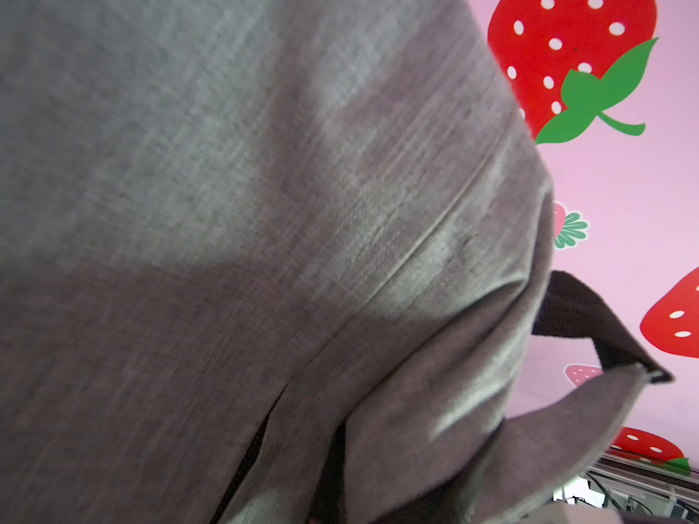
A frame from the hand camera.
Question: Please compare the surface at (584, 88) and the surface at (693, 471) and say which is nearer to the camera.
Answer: The surface at (584, 88).

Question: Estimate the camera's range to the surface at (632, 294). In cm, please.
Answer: 41.7cm.

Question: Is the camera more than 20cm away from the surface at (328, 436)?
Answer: No.

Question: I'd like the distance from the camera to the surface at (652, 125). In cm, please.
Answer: 33.0cm.

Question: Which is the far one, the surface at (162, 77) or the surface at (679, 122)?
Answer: The surface at (679, 122).

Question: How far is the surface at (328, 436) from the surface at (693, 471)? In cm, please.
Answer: 80.3cm.

